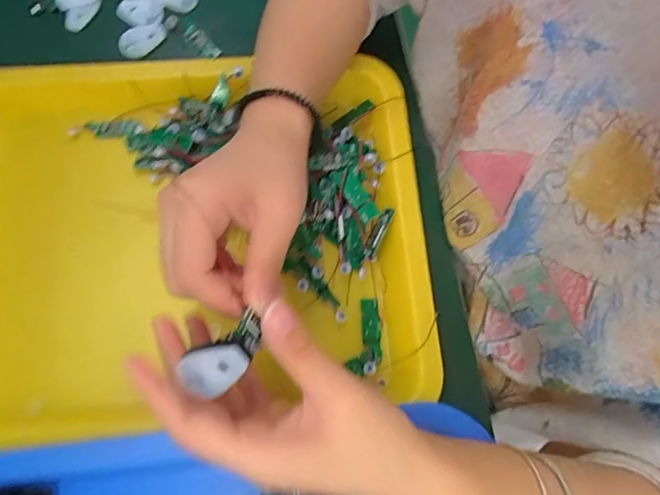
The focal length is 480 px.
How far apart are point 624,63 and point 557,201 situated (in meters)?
0.071

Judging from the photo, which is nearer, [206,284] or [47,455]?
[206,284]

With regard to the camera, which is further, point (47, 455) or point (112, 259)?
point (112, 259)

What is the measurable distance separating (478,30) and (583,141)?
0.314 feet

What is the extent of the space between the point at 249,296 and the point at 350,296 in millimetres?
130

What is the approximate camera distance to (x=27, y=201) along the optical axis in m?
0.317

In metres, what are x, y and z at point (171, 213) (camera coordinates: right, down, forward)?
(-0.071, -0.015, 0.203)

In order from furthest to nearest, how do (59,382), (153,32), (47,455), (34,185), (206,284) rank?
(153,32), (34,185), (59,382), (47,455), (206,284)

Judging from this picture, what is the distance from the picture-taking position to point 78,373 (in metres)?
0.295

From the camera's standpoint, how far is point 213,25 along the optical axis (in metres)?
0.387

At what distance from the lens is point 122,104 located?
347mm

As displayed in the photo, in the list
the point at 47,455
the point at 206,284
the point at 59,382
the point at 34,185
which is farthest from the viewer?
the point at 34,185

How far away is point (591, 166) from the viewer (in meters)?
0.256

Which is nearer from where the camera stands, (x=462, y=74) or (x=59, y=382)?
(x=59, y=382)

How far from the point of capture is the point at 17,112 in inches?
12.74

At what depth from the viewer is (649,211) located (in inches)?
9.31

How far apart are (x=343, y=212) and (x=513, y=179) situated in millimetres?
104

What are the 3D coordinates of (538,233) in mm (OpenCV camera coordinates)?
(115, -6, 292)

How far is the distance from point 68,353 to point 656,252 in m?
0.334

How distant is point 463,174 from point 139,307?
0.237 meters

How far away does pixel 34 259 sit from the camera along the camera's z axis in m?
0.308

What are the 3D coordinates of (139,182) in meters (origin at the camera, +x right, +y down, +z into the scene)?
(-0.142, -0.047, 0.339)

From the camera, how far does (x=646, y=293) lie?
0.802ft
